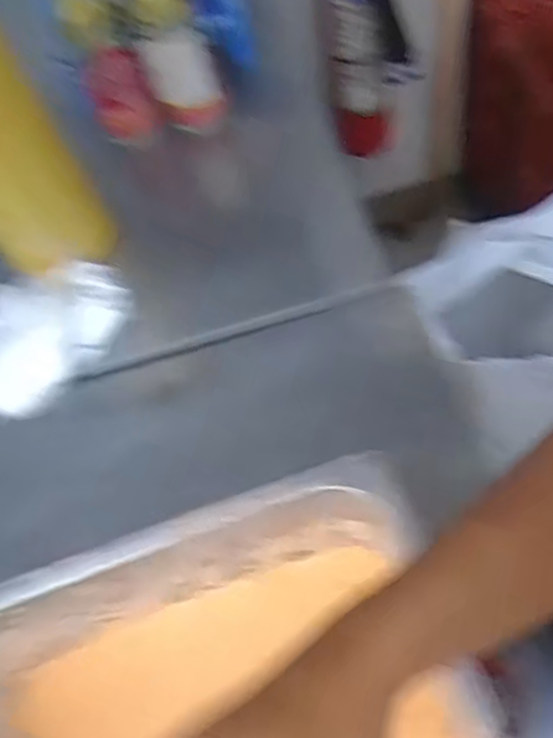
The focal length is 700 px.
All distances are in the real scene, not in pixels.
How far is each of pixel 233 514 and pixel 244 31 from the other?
62.3cm

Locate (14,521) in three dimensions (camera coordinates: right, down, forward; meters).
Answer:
(-0.243, 0.142, 0.707)

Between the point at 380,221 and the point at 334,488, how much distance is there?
1229mm

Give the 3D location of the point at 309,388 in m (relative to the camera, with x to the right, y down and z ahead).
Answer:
(0.035, 0.019, 0.707)

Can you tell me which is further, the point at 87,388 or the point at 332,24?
the point at 332,24

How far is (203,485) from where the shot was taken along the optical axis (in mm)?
725

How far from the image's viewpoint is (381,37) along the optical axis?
3.959 ft

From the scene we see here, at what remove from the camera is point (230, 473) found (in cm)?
72.6

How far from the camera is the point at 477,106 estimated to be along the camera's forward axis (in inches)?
53.67

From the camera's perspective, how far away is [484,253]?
3.042ft

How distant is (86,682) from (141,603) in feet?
0.243

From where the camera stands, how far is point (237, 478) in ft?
2.386

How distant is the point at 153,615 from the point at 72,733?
0.092 metres

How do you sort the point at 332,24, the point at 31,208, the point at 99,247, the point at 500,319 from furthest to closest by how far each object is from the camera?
the point at 332,24 > the point at 500,319 > the point at 99,247 > the point at 31,208

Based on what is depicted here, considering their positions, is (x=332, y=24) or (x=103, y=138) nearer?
(x=103, y=138)

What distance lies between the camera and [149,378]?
2.331ft

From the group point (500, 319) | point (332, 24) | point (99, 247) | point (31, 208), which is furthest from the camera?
point (332, 24)

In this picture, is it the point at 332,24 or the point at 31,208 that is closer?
the point at 31,208

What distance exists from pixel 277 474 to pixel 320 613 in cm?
18.5

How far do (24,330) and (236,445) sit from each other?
0.232 metres

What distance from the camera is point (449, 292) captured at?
0.967 meters

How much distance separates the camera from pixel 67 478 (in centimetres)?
71.3

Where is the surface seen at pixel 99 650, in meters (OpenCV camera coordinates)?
(-0.129, 0.208, 0.556)
